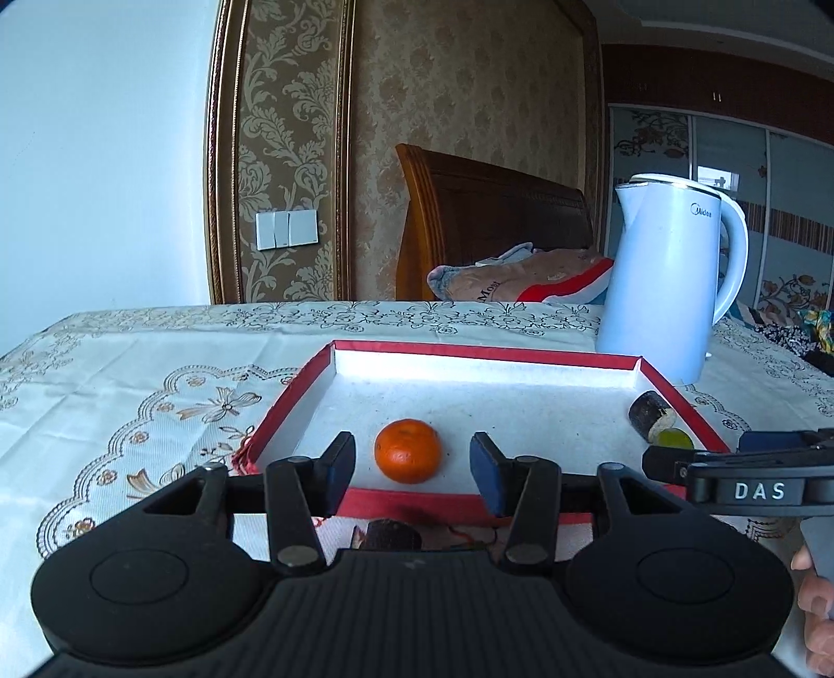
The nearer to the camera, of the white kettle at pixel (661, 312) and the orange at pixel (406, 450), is the orange.
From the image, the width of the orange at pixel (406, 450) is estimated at 4 cm.
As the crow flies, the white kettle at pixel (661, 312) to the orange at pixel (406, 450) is 32 cm.
